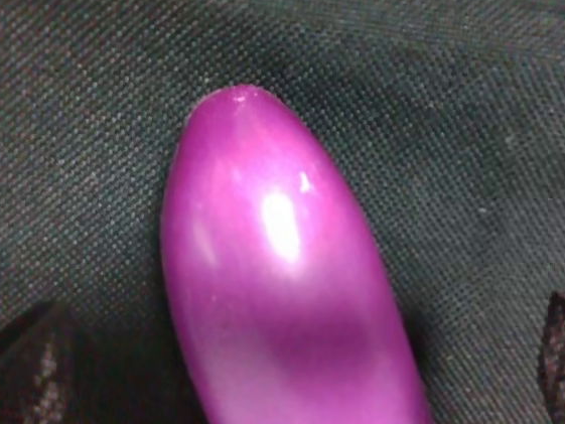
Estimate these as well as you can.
The move that takes the tool tip to the eggplant, in its own frame, is 0.4 centimeters to the left, 0.9 centimeters up and 0.4 centimeters forward.
